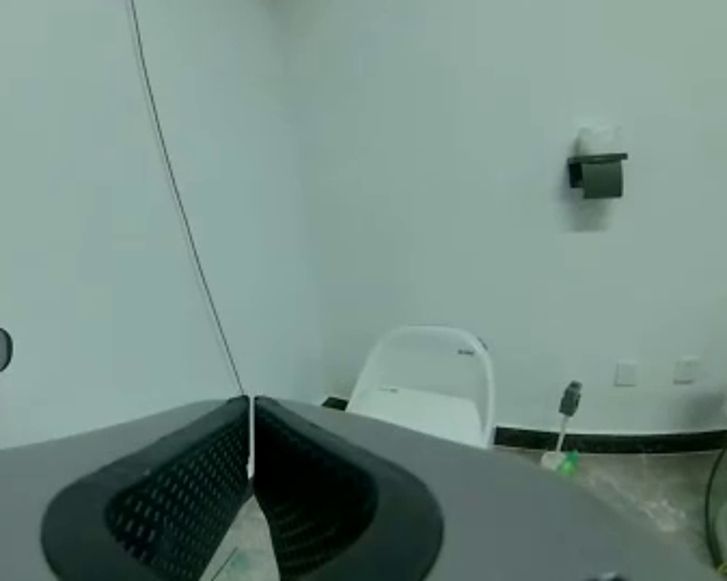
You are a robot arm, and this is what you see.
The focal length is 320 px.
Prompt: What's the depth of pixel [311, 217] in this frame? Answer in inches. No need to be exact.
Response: 55 inches

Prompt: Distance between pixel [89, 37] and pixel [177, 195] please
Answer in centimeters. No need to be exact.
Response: 47 centimeters

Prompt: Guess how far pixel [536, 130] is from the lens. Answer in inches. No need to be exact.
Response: 41 inches

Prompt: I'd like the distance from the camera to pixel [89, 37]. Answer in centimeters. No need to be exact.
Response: 43 centimeters

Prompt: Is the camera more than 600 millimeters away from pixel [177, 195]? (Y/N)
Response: Y

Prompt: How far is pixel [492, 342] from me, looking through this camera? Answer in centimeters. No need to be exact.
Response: 130 centimeters

